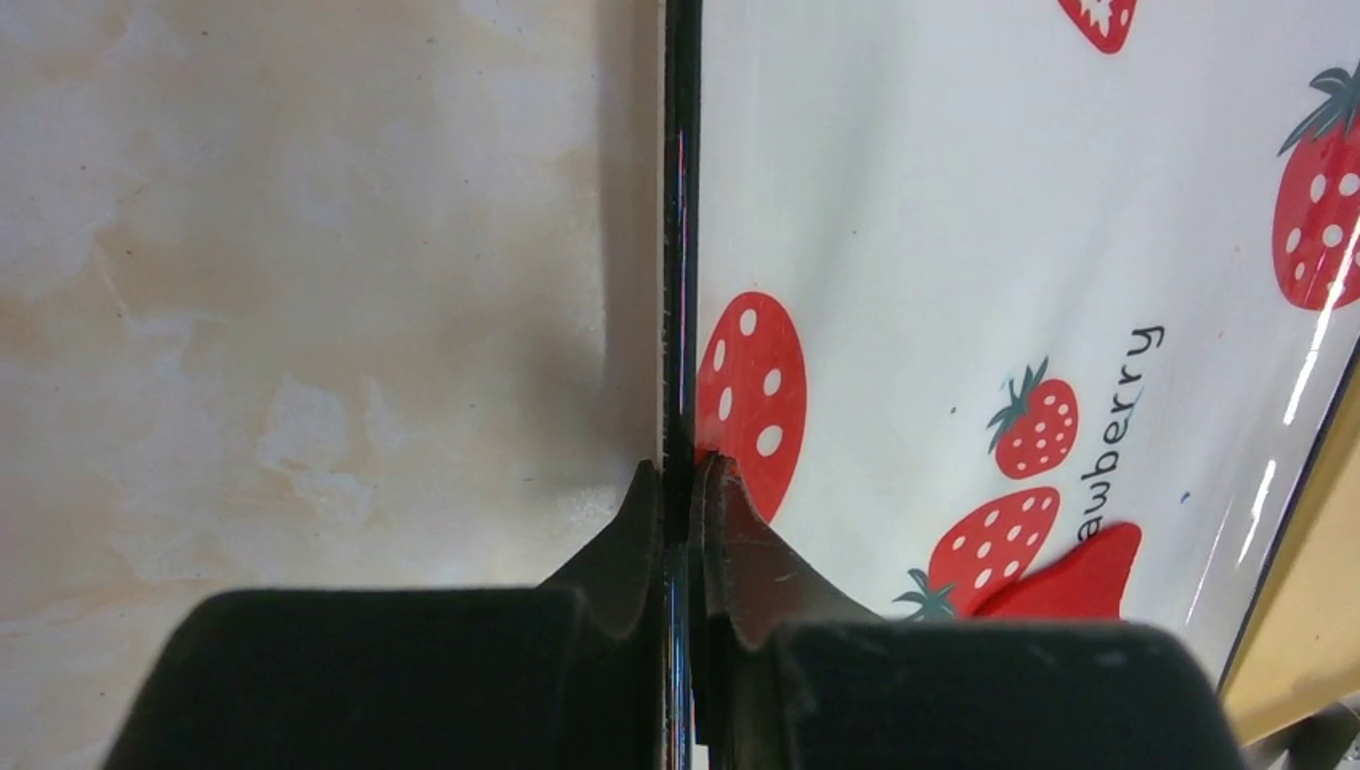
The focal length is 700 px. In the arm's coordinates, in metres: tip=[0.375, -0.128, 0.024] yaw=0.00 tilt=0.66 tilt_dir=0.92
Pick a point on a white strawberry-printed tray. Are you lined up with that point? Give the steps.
White strawberry-printed tray: pixel (1032, 209)
Where the gripper would land, going straight down: (678, 462)
Offset right in the image ≈ 0.095 m
Offset up in the image ≈ 0.051 m
Image right, in the arm's axes = (cos(yaw), sin(yaw)) = (cos(0.00), sin(0.00)) = (1.000, 0.000)
Image up, in the arm's axes = (-sin(yaw), cos(yaw)) = (0.000, 1.000)
Move = offset right × image right + offset up × image up = 0.095 × (1.000, 0.000) + 0.051 × (0.000, 1.000) = (0.095, 0.051) m
Goal = tip + move = (0.375, -0.128) + (0.095, 0.051) = (0.470, -0.077) m
Distance to move = √(0.095² + 0.051²) = 0.108 m
Lined up (within 0.02 m)? 0.108 ≥ 0.02, so no
